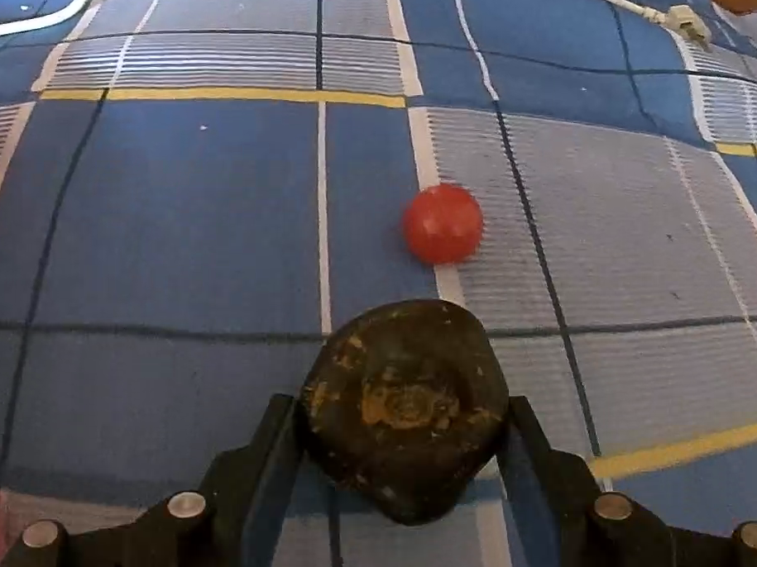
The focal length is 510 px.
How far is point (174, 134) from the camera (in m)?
0.174
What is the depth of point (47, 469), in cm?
10.5
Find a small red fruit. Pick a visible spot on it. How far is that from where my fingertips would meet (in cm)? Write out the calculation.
Where the fingertips would meet: at (396, 405), depth ≈ 13.1 cm
Small red fruit: at (444, 221), depth ≈ 15.2 cm
Ahead = object depth - fingertip depth = 15.2 - 13.1 = 2.1 cm
Right of the fingertips ≈ 1.5 cm
Down from the fingertips ≈ -5.0 cm
Straight-line distance = sqrt(ahead^2 + right^2 + down^2) = sqrt(2.1^2 + 1.5^2 + (-5.0)^2) = 5.6 cm
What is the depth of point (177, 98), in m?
0.185
